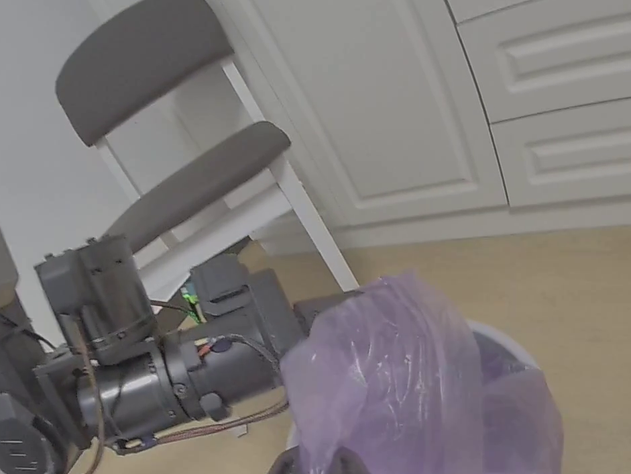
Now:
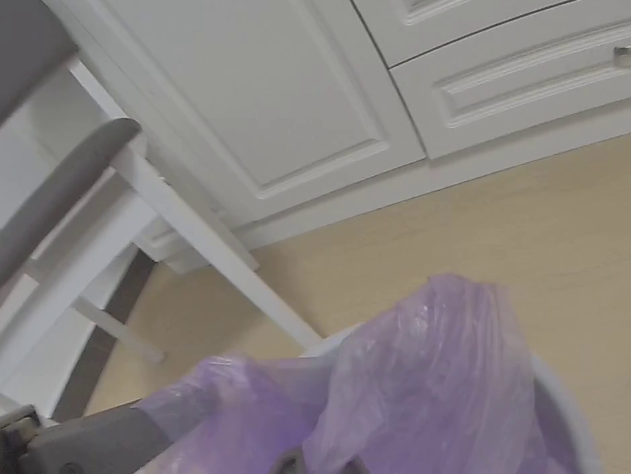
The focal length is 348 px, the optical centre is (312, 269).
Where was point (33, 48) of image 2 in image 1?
[193, 42]
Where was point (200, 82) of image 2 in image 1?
[330, 102]
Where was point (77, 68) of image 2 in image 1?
[229, 67]
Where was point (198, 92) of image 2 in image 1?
[326, 110]
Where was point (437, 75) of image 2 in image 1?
[529, 137]
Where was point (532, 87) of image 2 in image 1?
[610, 163]
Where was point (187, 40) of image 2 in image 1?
[326, 66]
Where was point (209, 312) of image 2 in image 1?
[290, 293]
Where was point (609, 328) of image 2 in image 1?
[622, 383]
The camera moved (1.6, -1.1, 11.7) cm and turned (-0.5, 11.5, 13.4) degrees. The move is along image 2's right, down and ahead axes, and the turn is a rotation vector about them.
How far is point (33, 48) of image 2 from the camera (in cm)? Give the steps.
In image 1: (193, 42)
Lens distortion: too large to triangulate
Estimated depth ≈ 42.4 cm
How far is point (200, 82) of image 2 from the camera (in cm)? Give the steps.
In image 1: (330, 102)
Lens distortion: too large to triangulate
Estimated depth ≈ 54.4 cm
